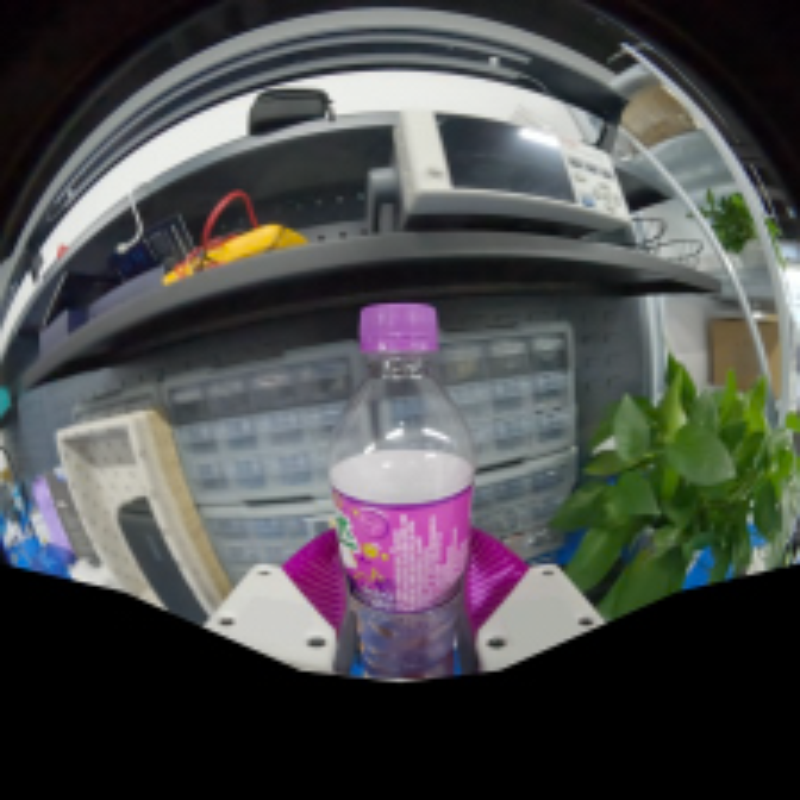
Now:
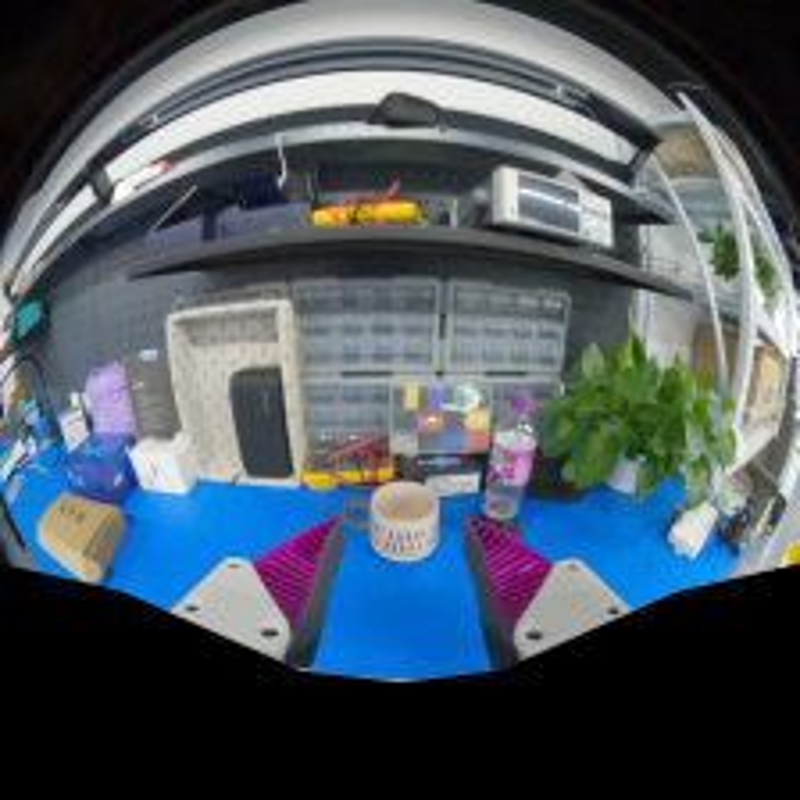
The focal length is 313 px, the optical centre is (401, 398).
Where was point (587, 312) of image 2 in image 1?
[591, 342]
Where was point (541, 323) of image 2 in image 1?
[534, 377]
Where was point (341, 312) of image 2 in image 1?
[223, 416]
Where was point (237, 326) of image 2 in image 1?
[120, 444]
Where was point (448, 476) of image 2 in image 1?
hidden
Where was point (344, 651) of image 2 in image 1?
out of view
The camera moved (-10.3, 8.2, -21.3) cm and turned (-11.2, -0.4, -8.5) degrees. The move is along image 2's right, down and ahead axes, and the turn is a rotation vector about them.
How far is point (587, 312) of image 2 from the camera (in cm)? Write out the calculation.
Same point in image 1: (591, 342)
Lens distortion: too large to triangulate
Estimated depth ≈ 74.7 cm
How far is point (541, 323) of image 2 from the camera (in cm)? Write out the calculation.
Same point in image 1: (534, 377)
Lens distortion: too large to triangulate
Estimated depth ≈ 58.7 cm
